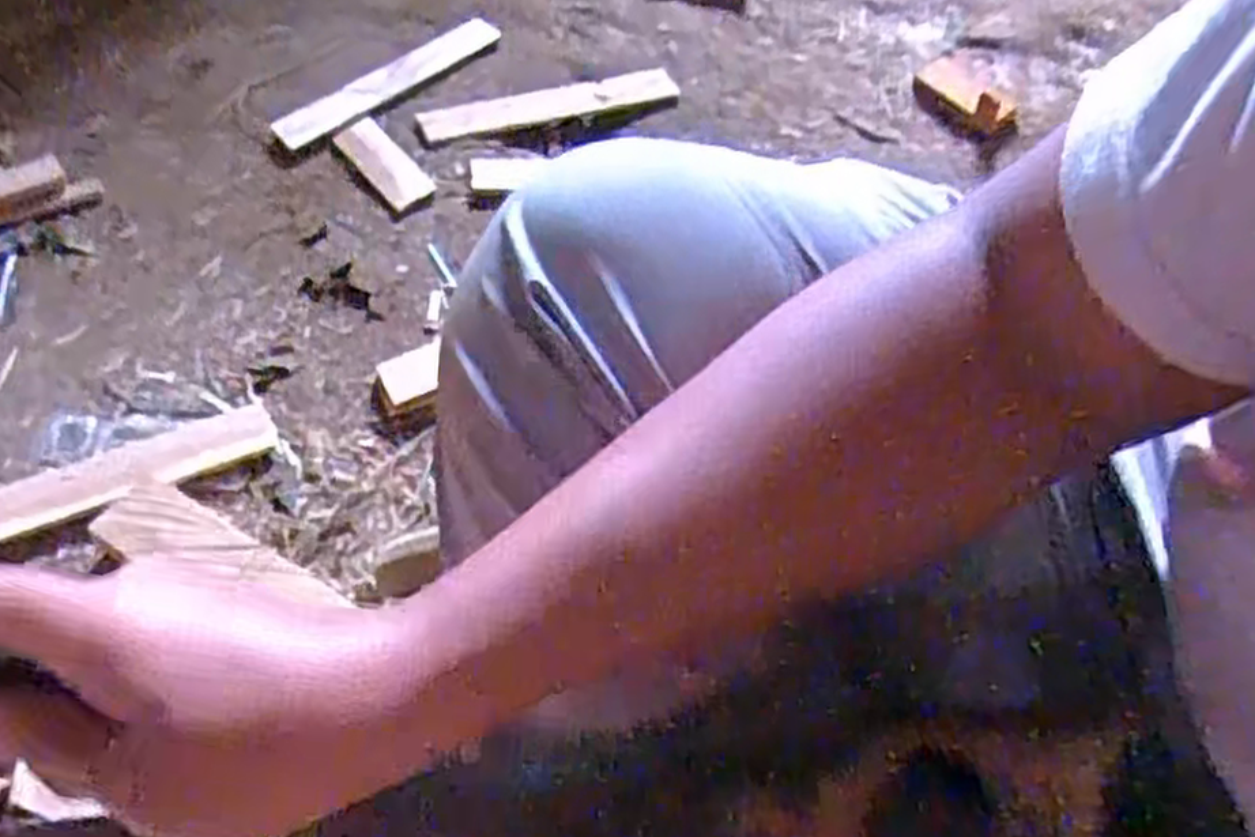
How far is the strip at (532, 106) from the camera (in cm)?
88.6
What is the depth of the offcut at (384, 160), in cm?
84.1
